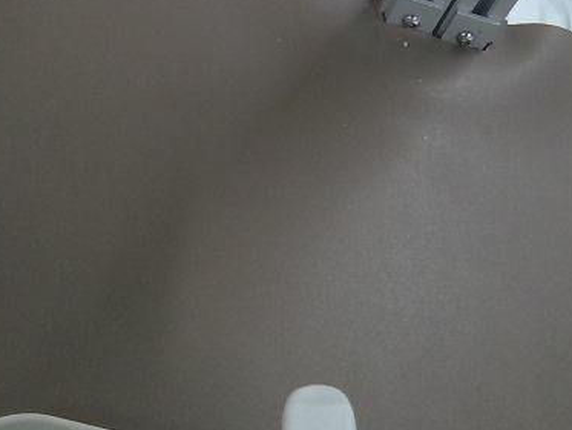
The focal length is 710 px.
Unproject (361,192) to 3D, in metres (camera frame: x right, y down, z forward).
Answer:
(0.038, -0.011, 0.358)

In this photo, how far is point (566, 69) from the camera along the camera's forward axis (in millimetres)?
432

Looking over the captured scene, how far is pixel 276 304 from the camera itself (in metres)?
0.320

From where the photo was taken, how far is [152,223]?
12.76 inches

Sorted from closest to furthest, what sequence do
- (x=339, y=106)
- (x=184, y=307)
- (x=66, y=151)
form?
(x=184, y=307) → (x=66, y=151) → (x=339, y=106)

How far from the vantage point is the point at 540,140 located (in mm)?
402

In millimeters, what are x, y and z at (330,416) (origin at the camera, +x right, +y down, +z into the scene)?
(10, 46, 163)

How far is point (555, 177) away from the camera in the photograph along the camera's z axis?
1.287 ft

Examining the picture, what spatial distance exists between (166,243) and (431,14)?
205mm

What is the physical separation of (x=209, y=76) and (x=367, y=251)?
12.2cm

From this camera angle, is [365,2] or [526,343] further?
[365,2]

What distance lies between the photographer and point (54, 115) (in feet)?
1.108

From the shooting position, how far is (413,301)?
0.337m

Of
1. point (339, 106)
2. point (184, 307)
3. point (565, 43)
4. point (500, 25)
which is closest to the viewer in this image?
point (184, 307)

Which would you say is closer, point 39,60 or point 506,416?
point 506,416

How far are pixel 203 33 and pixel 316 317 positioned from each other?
16.6 centimetres

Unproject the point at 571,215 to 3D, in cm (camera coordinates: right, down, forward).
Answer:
(15.2, 0.0, 38.3)

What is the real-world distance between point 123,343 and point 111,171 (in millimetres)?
83

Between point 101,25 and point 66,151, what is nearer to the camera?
point 66,151

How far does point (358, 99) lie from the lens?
1.263ft

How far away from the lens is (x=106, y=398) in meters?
0.285

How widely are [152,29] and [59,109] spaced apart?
7.0 cm

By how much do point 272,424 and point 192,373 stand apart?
0.128ft
